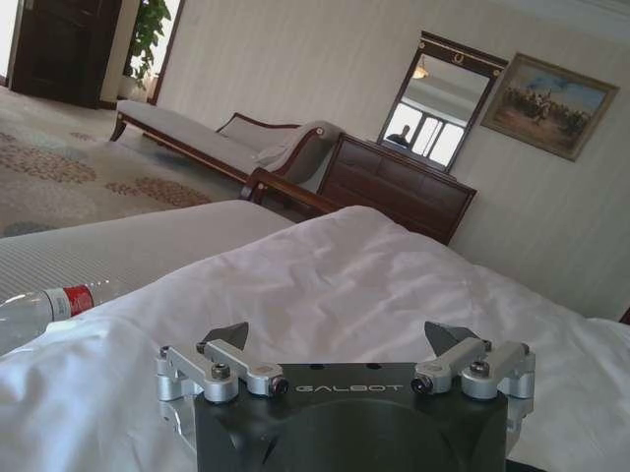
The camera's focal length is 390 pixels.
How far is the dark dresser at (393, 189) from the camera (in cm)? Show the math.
Physical span ≈ 109.5 cm
Edges: (330, 163), (461, 217)
Span in the image = √((461 − 330)² + (217 − 163)²) = 142 px
Depth = focal length × physical span / span in the image = 390 × 109.5 / 142 = 300.7 cm
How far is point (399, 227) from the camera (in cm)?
152.3
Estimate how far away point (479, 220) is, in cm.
330.9
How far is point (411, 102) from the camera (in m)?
3.27
